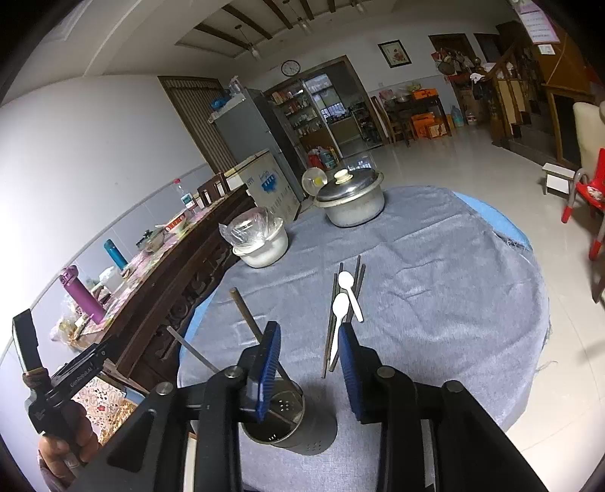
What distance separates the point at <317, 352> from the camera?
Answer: 36 cm
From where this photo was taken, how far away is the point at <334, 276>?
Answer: 49 cm
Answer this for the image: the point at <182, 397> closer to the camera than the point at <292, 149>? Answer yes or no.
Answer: yes
